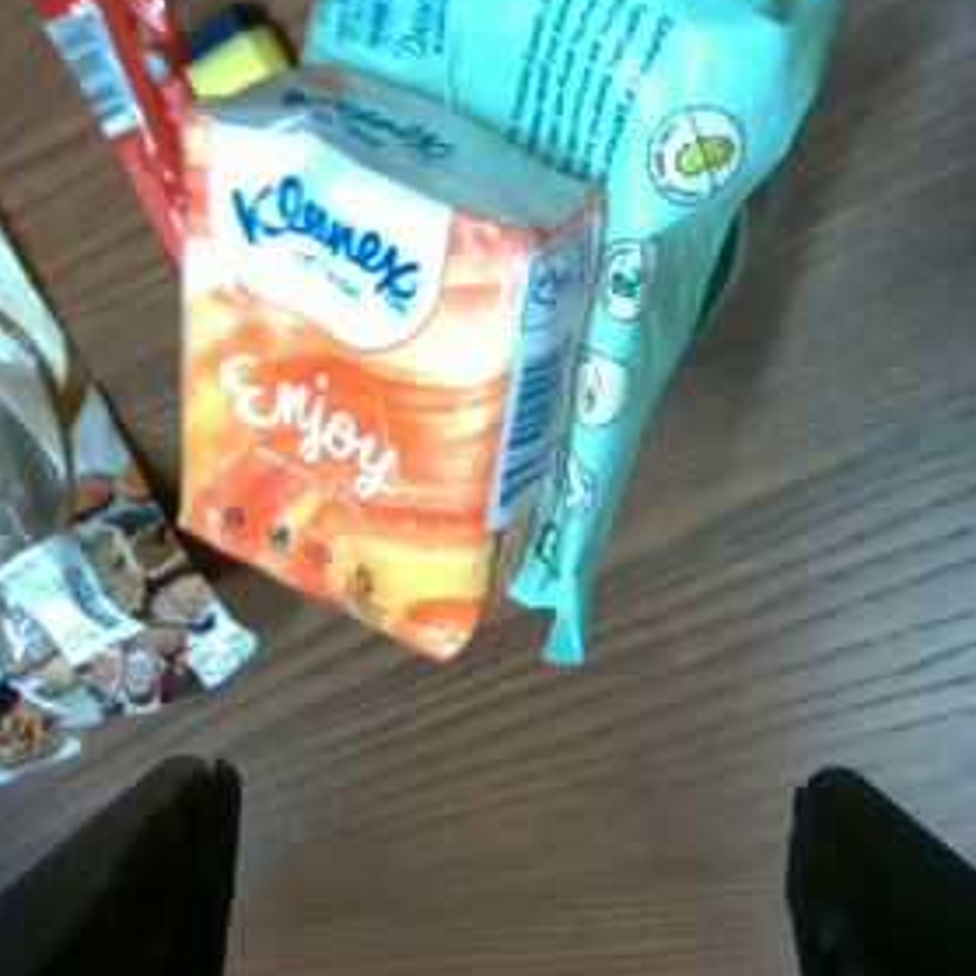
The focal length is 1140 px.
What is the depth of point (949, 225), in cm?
24.3
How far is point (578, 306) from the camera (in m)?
0.153
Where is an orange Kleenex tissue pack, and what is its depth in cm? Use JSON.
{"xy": [383, 358], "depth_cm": 15.4}
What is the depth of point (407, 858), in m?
0.382
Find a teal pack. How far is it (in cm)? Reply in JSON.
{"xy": [564, 22], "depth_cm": 14.3}
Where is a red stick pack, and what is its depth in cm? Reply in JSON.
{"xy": [110, 43], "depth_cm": 29.3}
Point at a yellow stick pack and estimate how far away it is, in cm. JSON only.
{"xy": [236, 43], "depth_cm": 27.6}
